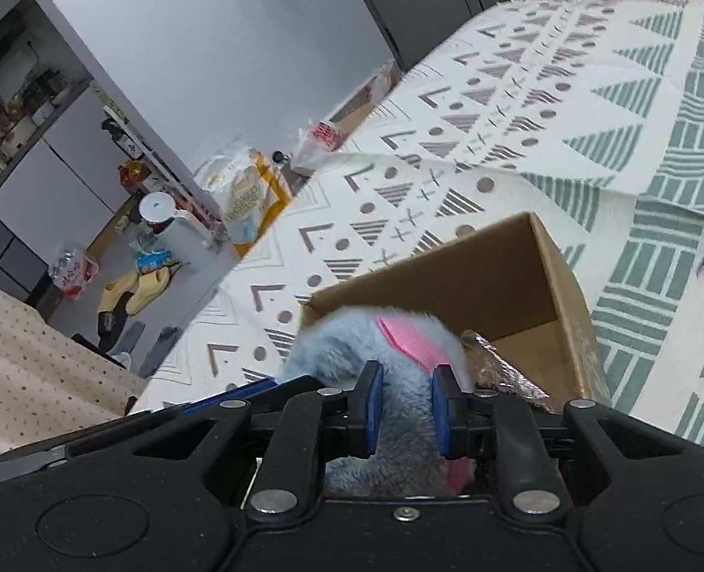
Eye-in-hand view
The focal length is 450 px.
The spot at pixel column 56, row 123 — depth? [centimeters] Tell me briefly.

Roughly 186.8 cm from the viewpoint.

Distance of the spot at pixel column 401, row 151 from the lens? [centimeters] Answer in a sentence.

It's 48.6 cm away.

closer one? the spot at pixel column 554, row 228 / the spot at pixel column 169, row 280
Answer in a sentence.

The spot at pixel column 554, row 228 is the nearer one.

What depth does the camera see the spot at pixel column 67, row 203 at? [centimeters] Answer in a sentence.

I'd estimate 205.7 cm.

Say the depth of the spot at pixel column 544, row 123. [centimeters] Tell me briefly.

About 39.4 cm.

